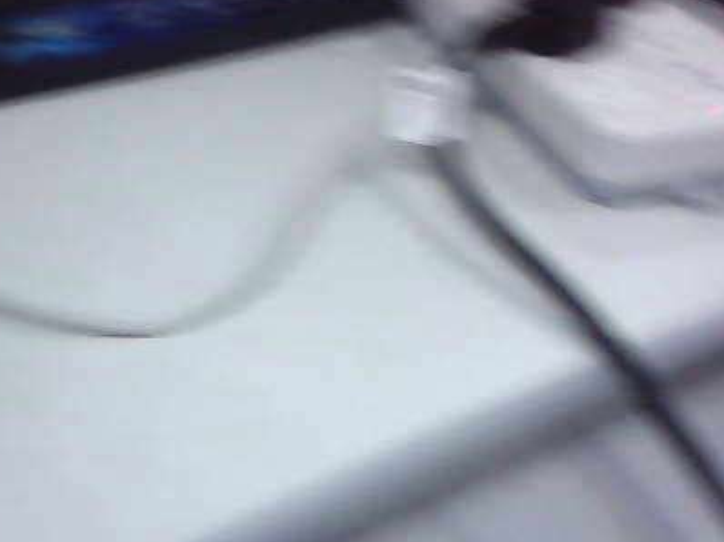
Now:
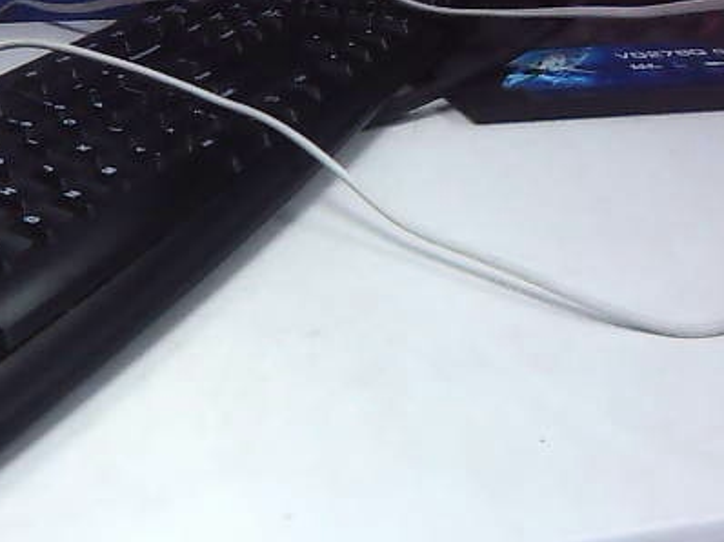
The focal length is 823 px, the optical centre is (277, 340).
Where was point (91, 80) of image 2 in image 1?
out of view
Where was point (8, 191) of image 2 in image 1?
out of view
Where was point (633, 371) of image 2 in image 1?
[109, 393]
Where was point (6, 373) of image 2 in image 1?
out of view
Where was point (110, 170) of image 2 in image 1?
out of view
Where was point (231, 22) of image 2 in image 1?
out of view
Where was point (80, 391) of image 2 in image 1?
out of view
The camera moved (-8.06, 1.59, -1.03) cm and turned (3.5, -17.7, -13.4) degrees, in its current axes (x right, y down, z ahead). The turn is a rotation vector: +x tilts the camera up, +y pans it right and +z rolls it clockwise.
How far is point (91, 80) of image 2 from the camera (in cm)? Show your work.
In image 1: out of view, so can't triangulate
Depth by eye: about 33.3 cm
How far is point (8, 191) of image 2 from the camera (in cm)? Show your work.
In image 1: out of view, so can't triangulate
Depth by eye: about 26.0 cm
